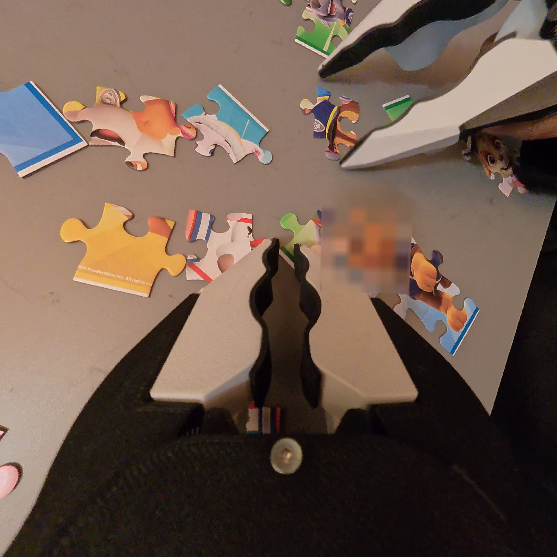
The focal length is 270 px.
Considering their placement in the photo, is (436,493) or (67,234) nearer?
(436,493)

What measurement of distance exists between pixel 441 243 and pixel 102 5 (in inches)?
9.97

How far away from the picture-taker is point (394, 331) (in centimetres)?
8.1

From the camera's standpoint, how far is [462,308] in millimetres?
184

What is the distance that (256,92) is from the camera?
0.165 metres

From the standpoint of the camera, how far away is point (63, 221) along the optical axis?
0.419 feet

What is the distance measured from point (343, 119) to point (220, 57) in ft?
0.279

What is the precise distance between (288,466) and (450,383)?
0.044 meters

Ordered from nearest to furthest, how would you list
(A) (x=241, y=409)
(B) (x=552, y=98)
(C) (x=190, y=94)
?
1. (A) (x=241, y=409)
2. (B) (x=552, y=98)
3. (C) (x=190, y=94)

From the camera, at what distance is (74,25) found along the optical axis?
0.464ft

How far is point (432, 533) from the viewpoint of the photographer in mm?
41

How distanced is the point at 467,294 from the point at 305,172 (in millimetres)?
145

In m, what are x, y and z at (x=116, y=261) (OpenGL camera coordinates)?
(-0.076, 0.008, -0.131)

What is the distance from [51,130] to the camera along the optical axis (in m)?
0.132

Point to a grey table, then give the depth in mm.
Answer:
(144, 21), 152 mm

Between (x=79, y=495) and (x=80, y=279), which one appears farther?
(x=80, y=279)

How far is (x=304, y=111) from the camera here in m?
0.172

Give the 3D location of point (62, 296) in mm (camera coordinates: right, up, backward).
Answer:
(-94, -8, -123)
